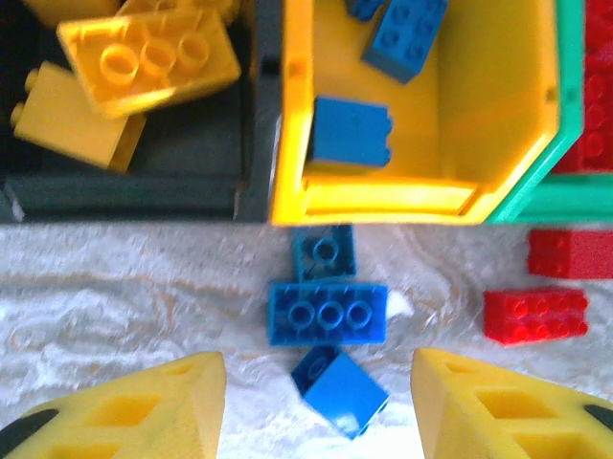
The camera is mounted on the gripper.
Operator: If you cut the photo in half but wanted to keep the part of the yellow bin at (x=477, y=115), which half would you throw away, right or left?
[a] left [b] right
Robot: [a]
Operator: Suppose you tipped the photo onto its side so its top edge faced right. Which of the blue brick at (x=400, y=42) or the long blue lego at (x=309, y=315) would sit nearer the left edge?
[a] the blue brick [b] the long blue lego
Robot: [b]
